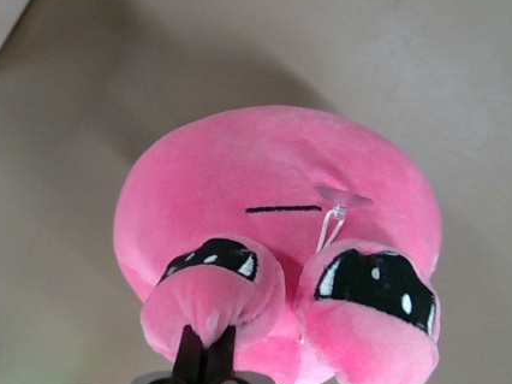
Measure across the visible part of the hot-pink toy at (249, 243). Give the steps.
Actual span ≈ 18.2 cm
Edges: (115, 230), (435, 262)
Span in pixels = √((435 - 115)² + (262 - 230)²) = 322 px
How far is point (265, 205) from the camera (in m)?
0.245
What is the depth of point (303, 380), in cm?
20.4
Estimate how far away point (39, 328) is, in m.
0.591
